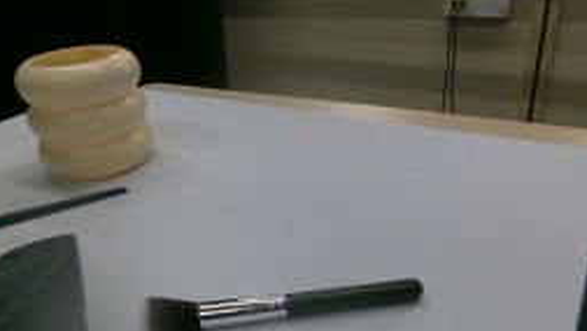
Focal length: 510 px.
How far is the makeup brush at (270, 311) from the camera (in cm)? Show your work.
Physical span ≈ 14.4 cm
Edge pixels: (147, 321), (416, 301)
Span in pixels = √((416 - 147)² + (321 - 301)²) = 270 px
Distance from the camera = focal length × physical span / span in pixels = 510 × 14.4 / 270 = 27.2 cm
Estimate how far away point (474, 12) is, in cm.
139.0
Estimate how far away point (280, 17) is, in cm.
167.3
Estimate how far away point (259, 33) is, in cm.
173.6
